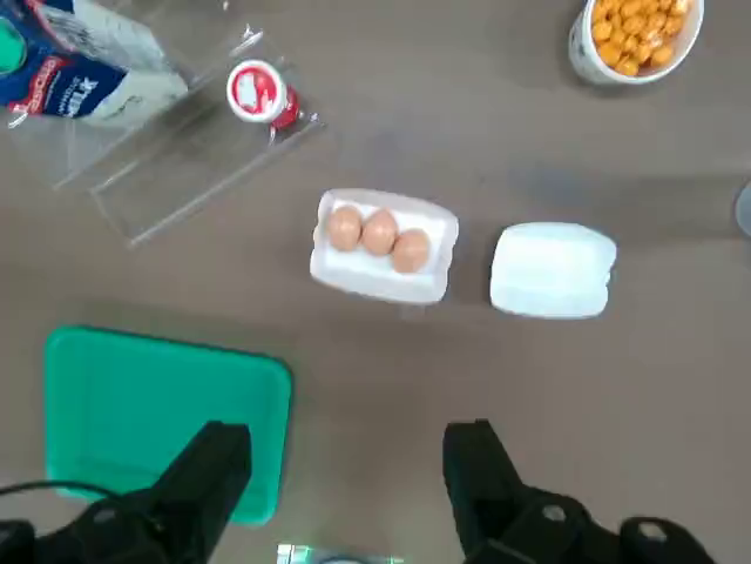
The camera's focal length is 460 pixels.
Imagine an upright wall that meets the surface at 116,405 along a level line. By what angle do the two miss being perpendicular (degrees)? 0°
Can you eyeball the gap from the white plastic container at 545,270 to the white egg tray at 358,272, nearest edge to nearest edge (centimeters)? 5.4 cm
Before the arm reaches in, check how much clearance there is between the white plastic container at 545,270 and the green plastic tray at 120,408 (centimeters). 28.8 cm
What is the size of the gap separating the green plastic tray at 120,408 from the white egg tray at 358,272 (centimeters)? 13.0 cm
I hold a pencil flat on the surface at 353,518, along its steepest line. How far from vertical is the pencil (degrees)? 90°
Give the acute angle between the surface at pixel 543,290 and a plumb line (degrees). 83°
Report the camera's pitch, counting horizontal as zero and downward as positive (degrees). 77°
